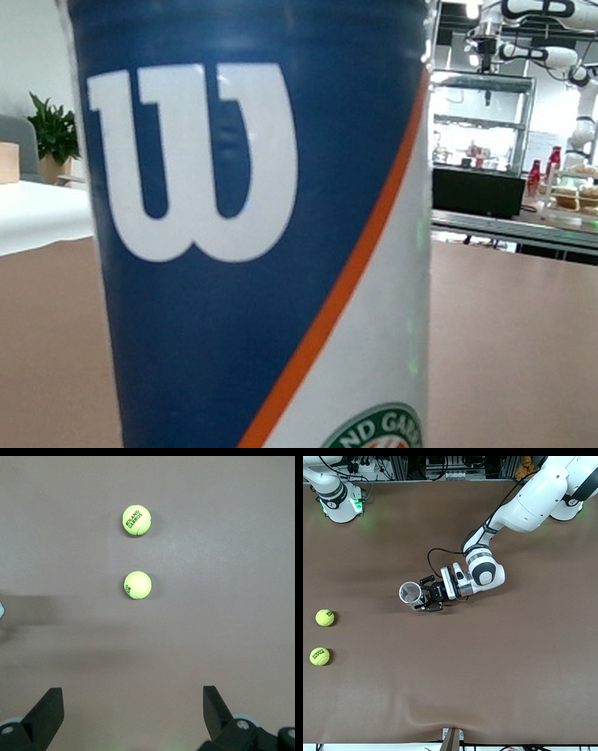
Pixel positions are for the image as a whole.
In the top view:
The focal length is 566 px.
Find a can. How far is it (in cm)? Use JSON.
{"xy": [253, 265], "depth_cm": 8.3}
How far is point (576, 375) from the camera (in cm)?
51.9
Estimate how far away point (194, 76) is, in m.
0.08
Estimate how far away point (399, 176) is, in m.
0.09
